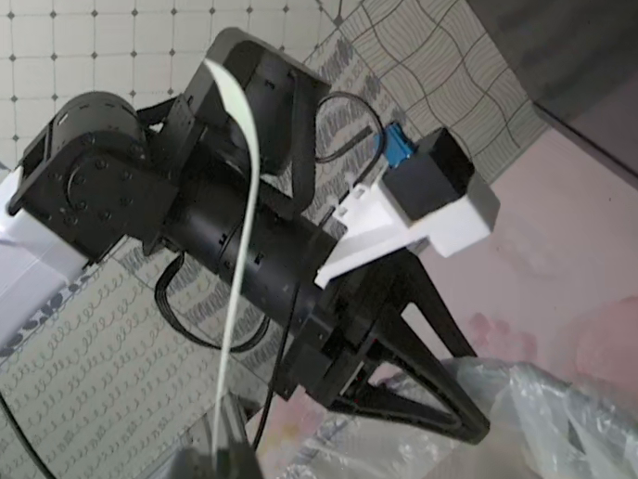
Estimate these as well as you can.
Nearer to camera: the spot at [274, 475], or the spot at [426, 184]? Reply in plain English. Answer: The spot at [426, 184] is closest.
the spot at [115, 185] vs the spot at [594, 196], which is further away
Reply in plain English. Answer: Probably the spot at [594, 196].
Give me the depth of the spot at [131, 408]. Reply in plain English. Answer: 32.3 inches from the camera.
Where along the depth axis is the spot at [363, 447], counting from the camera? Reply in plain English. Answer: Maybe 14.7 inches.
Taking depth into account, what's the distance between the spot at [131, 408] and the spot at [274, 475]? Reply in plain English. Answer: Straight line: 8.0 inches.
